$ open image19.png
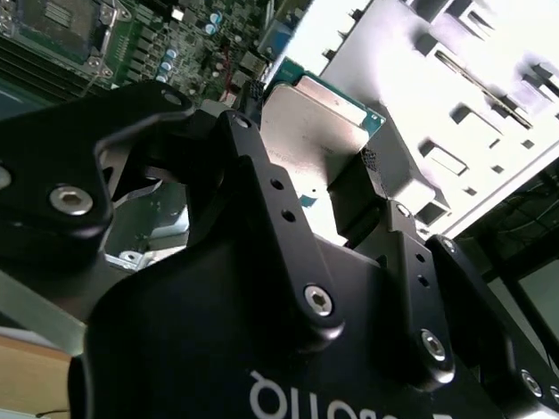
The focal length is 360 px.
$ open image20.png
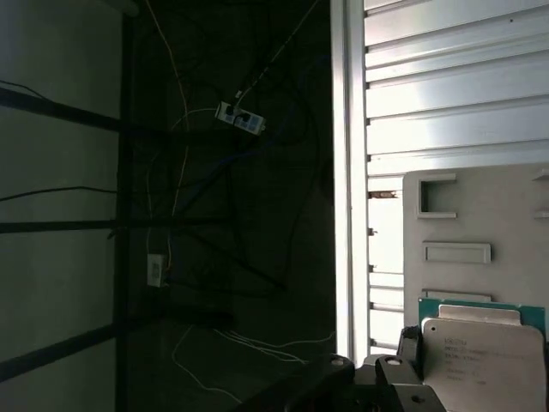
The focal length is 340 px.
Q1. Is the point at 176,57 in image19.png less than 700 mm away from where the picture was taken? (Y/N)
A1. Y

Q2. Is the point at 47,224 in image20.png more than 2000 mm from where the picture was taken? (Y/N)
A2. N

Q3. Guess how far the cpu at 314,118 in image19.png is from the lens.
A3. 145 mm

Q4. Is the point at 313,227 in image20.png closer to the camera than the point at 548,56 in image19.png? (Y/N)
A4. N

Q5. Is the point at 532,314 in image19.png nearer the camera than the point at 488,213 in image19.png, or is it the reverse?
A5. the point at 532,314 in image19.png

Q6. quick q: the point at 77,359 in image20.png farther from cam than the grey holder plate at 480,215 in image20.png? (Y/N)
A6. Y

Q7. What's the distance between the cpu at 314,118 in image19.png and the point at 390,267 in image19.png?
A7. 72 mm

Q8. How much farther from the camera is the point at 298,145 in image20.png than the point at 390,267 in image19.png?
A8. 1084 mm

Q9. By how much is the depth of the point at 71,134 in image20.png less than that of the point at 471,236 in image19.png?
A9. 352 mm

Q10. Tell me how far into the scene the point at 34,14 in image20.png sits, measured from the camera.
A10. 1153 mm

